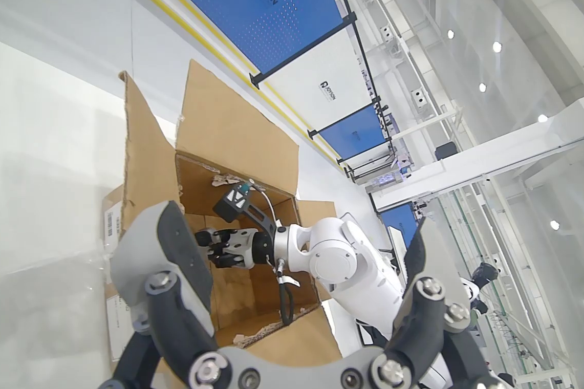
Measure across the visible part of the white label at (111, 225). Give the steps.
Actual span ~ 6.7 cm
Edges: (110, 253), (113, 206)
Span in the image = sqrt((113 - 110)**2 + (253 - 206)**2) = 47 px
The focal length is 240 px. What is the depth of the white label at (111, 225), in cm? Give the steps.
Depth = focal length * actual span / span in the image = 240 * 6.7 / 47 = 34.2 cm
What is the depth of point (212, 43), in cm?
198.8
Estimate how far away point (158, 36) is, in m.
1.474
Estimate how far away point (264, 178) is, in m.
0.443
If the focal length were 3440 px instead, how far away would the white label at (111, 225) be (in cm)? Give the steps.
Depth = focal length * actual span / span in the image = 3440 * 6.7 / 47 = 490.4 cm
